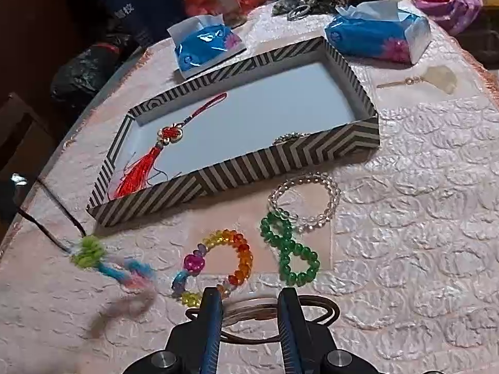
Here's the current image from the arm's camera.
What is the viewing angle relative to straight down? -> 48°
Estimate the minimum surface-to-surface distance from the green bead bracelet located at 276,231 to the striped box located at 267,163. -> 1.7 in
